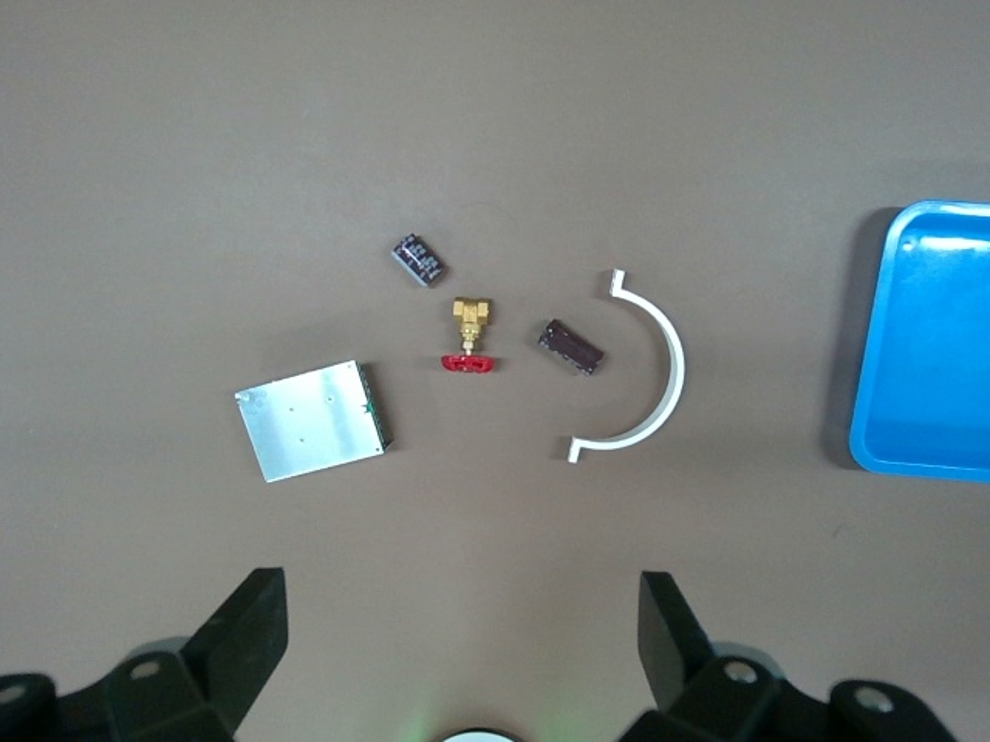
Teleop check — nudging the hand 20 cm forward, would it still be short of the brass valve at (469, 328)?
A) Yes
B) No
A
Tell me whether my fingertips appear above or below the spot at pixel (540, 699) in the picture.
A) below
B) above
B
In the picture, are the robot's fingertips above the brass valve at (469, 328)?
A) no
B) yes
A
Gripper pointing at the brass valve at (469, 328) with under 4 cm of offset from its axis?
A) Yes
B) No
B
